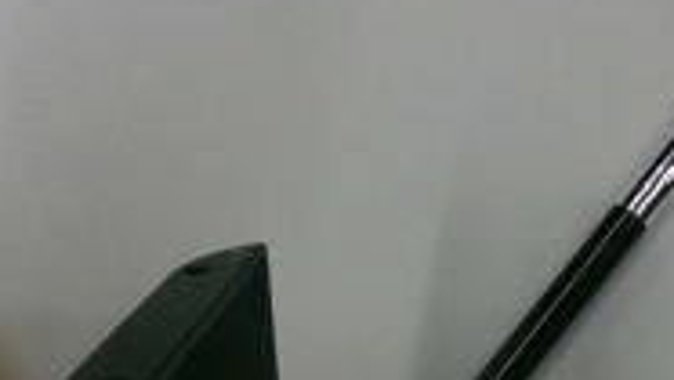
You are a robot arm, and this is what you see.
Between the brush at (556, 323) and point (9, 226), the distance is twelve centimetres.
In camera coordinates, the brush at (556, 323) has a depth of fifteen centimetres.
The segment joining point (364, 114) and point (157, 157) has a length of five centimetres.
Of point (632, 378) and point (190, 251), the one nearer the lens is point (632, 378).
